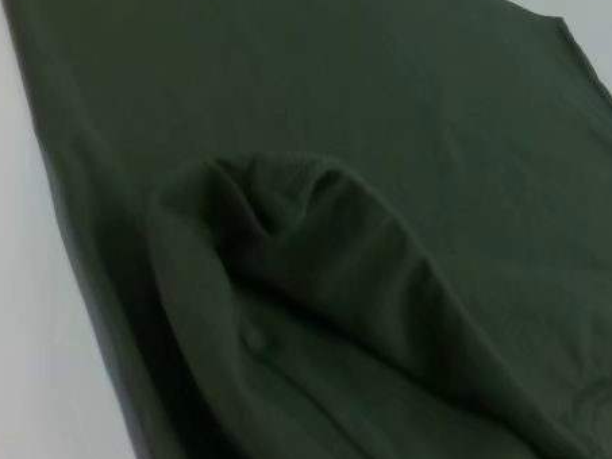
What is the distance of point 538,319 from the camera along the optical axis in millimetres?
368

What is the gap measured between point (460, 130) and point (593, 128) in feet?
0.656

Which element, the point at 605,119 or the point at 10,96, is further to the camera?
the point at 605,119

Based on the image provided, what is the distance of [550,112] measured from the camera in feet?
1.859

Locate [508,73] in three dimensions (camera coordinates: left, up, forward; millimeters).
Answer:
(-136, 105, 565)

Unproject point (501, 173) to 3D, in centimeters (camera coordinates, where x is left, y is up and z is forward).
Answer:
(-10.5, 3.0, 44.9)

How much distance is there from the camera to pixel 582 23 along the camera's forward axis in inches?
31.63

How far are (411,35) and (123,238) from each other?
11.96 inches

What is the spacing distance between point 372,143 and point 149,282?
173 millimetres

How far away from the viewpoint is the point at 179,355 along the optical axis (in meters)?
0.232

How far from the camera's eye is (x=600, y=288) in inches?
16.93

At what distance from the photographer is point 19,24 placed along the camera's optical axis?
27.9cm

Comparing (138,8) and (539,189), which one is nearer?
(138,8)

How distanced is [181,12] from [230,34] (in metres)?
0.025

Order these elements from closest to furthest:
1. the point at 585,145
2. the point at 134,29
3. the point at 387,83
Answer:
the point at 134,29 → the point at 387,83 → the point at 585,145

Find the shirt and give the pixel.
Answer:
[366, 184]

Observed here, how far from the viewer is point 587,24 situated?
0.807 m

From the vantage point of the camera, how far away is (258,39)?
1.246 feet
